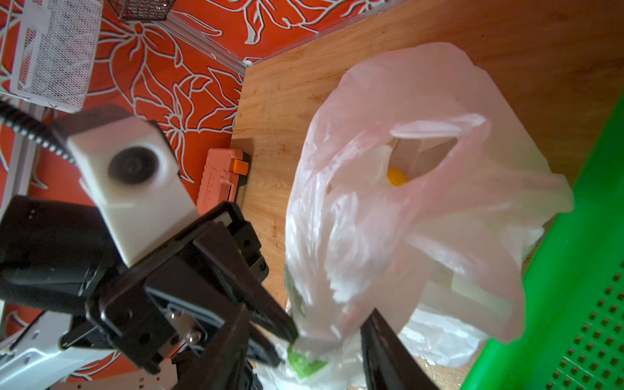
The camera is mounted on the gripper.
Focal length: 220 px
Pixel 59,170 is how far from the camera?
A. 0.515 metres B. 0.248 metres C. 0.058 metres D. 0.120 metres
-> A
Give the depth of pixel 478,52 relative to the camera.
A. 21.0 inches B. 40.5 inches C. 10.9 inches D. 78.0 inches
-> C
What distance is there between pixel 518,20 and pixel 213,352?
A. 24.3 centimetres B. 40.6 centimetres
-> B
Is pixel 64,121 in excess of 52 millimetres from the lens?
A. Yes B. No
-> A
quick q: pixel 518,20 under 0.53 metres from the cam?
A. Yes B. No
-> A
